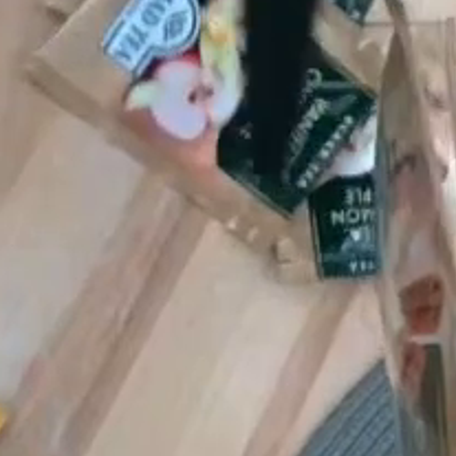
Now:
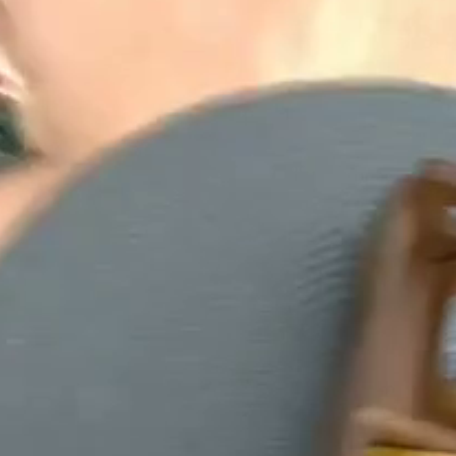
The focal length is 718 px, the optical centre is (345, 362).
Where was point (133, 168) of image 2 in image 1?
out of view
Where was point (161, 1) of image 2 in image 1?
out of view
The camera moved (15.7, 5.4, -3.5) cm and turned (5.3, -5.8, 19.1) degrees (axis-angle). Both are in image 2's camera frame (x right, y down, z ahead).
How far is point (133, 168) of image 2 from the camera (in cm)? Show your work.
Same point in image 1: out of view, so can't triangulate
Estimated depth ≈ 26.6 cm
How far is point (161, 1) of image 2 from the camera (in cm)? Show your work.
Same point in image 1: out of view, so can't triangulate
Estimated depth ≈ 28.5 cm
